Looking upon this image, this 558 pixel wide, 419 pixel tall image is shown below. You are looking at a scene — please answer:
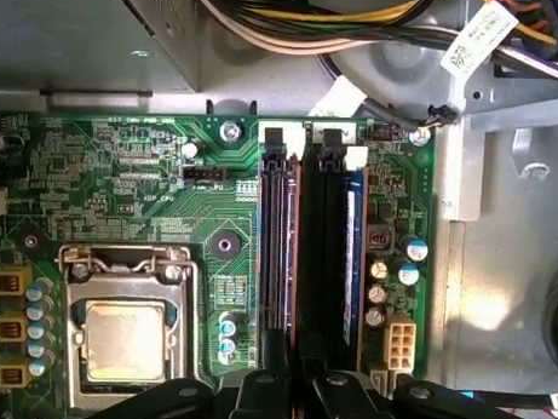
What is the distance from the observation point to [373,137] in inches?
7.23

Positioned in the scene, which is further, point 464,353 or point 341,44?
point 464,353

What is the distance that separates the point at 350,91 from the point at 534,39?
0.064m

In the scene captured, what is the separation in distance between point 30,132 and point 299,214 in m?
0.106

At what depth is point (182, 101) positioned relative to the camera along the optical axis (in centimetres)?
18.5

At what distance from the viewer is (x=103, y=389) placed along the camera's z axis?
0.605 feet

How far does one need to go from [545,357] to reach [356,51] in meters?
0.158

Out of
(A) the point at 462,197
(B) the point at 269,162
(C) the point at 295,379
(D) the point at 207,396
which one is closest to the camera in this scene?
(D) the point at 207,396

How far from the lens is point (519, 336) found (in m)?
0.217

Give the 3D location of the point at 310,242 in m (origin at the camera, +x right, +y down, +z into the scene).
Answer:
(0.011, 0.012, 0.173)

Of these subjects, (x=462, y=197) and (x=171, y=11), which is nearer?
(x=171, y=11)

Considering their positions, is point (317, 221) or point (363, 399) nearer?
point (363, 399)

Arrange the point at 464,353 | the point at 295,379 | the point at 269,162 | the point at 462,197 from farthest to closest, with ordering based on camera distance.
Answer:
the point at 464,353 > the point at 462,197 > the point at 269,162 > the point at 295,379

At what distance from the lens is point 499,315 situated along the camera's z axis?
215mm

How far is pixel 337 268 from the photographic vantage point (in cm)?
17.2

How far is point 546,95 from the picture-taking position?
0.624ft

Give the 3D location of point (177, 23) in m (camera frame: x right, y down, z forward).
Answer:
(-0.028, -0.050, 0.127)

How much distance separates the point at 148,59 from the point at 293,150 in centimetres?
6.7

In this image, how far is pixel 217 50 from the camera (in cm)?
18.5

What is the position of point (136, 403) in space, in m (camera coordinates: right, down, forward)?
(-0.029, 0.040, 0.096)

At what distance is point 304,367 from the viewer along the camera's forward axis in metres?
0.135

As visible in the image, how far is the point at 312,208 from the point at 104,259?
0.268 ft

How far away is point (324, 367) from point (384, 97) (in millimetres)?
109
